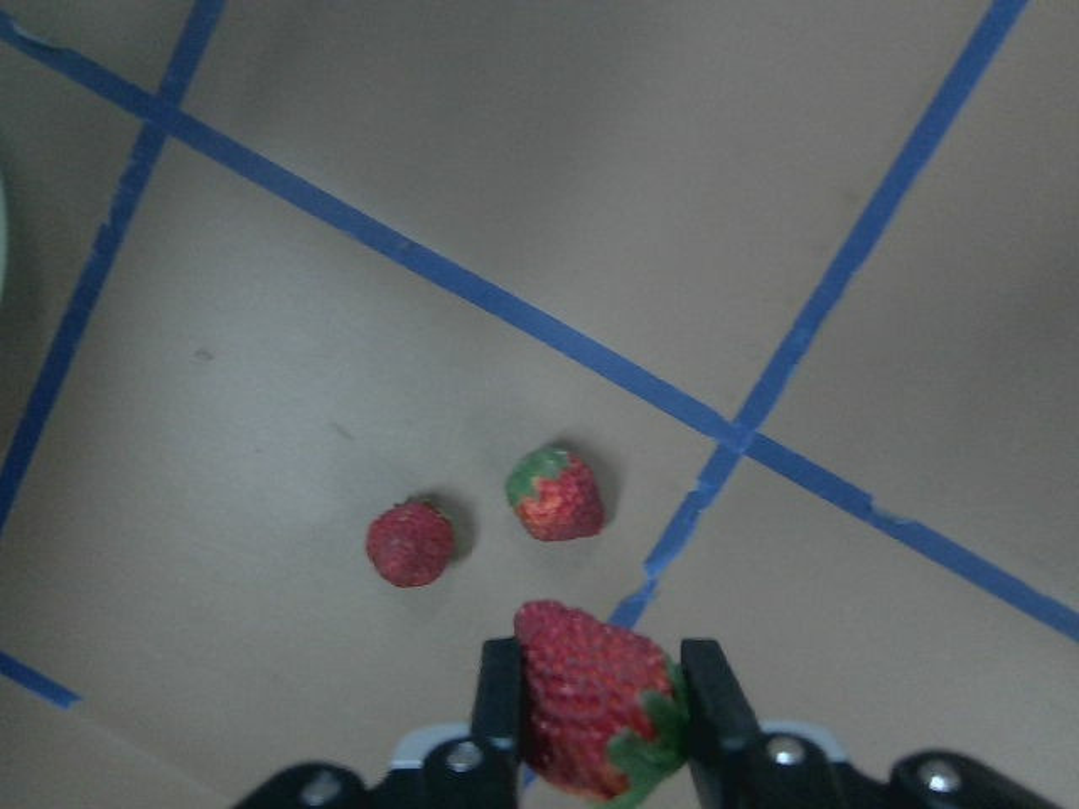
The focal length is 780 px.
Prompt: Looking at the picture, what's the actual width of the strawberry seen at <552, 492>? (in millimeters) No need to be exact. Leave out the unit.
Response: 29

